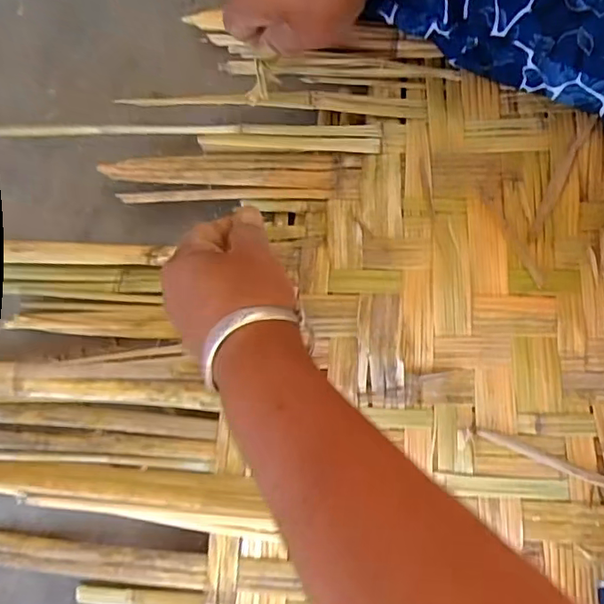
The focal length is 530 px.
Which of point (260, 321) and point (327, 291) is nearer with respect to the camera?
point (260, 321)

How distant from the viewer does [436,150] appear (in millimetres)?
376

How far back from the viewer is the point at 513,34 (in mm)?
332

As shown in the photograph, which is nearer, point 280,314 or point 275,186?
point 280,314

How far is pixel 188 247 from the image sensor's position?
1.020ft

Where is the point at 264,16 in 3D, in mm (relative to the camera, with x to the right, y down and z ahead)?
(-20, -171, 324)

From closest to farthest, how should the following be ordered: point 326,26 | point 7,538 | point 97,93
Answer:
1. point 326,26
2. point 7,538
3. point 97,93

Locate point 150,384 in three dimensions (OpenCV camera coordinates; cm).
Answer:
(-9.2, 5.2, 37.4)

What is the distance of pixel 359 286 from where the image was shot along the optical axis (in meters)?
0.370

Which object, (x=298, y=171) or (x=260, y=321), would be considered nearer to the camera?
(x=260, y=321)

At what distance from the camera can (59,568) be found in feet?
1.318

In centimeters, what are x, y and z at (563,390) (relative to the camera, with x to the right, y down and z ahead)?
(17.5, 5.9, 33.0)

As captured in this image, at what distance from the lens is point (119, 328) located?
1.367 feet

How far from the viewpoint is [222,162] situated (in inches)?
16.25

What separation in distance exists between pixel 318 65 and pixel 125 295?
224 mm

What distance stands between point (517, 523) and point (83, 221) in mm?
388

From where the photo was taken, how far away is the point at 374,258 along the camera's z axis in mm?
374

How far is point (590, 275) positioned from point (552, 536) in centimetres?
17.2

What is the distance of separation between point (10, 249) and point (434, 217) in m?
0.297

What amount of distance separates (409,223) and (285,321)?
144 millimetres

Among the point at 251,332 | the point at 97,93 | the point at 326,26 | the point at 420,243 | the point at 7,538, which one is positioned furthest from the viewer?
the point at 97,93

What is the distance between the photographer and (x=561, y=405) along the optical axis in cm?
32.8
